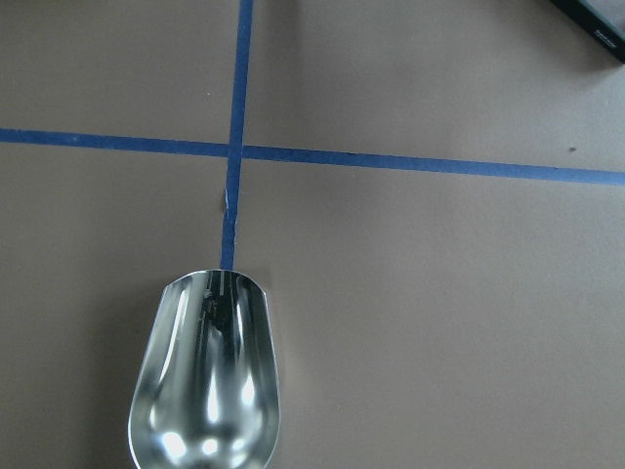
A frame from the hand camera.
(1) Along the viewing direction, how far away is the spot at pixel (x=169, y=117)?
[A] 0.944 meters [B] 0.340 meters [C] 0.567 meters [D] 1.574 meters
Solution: B
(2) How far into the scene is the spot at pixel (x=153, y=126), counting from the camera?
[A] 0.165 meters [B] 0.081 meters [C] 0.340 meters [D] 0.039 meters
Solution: C
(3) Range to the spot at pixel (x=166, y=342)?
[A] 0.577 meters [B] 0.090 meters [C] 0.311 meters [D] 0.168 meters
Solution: C
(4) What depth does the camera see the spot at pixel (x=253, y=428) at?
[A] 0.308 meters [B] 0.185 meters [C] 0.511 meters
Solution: A
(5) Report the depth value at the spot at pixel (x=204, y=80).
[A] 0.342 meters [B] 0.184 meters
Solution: A
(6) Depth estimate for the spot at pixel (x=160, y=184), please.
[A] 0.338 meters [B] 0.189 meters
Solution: A
